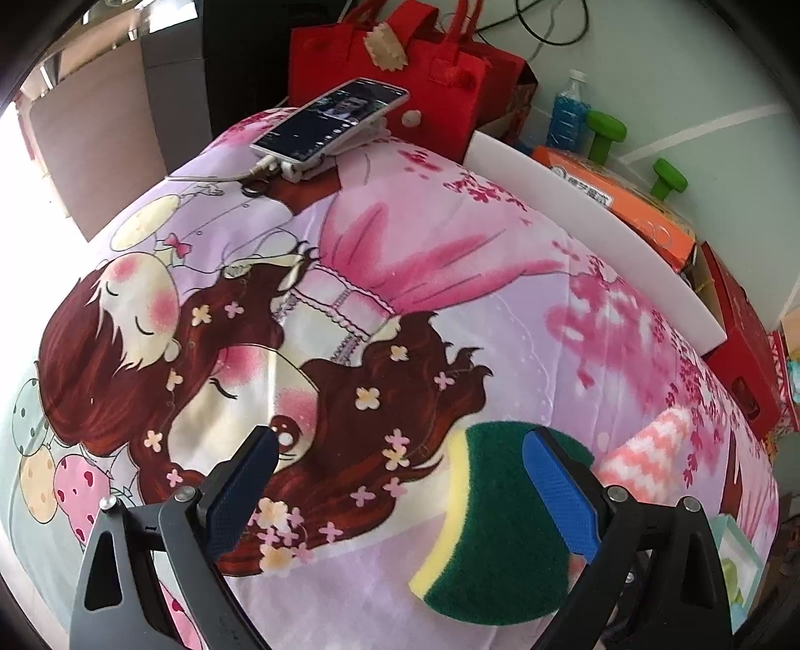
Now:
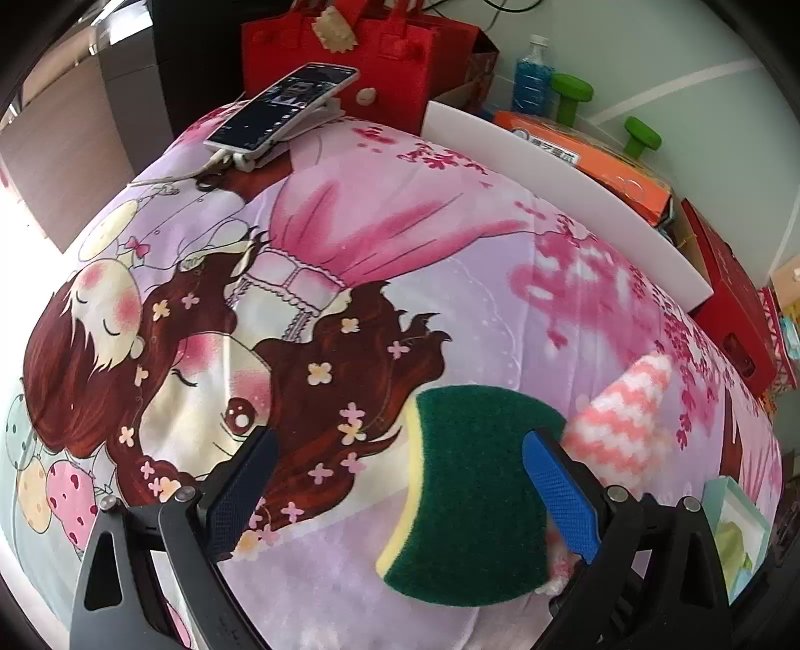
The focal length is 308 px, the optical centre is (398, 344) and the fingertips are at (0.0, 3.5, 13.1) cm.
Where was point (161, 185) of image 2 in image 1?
[204, 184]
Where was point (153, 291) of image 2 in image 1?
[193, 294]
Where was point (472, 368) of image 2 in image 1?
[510, 403]
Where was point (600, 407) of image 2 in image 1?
[636, 449]
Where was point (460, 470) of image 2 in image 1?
[502, 500]
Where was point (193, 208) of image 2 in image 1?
[238, 213]
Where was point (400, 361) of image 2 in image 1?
[445, 392]
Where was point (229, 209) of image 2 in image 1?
[276, 219]
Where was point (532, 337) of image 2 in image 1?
[564, 376]
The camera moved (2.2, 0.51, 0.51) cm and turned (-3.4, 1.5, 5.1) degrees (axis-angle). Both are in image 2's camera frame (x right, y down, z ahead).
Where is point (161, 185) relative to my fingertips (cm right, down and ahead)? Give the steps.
Match in image 1: (204, 184)
Lens distortion: too large to triangulate
Depth by eye ~ 17.2 cm
Right of the camera ~ -19.6 cm
Down from the camera ~ -13.1 cm
From the fingertips = (right, down, depth) - fingertips = (-19.6, -13.1, 17.2) - (0.0, 3.5, 13.1) = (-19.6, -16.6, 4.1) cm
If I closed now, would that point be between the fingertips? no
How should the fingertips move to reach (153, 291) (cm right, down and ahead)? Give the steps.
Match in image 1: (193, 294)
Lens distortion: too large to triangulate
Depth by eye ~ 14.6 cm
Right of the camera ~ -15.4 cm
Down from the camera ~ -3.3 cm
From the fingertips = (right, down, depth) - fingertips = (-15.4, -3.3, 14.6) - (0.0, 3.5, 13.1) = (-15.4, -6.8, 1.5) cm
If I closed now, would that point be between the fingertips? no
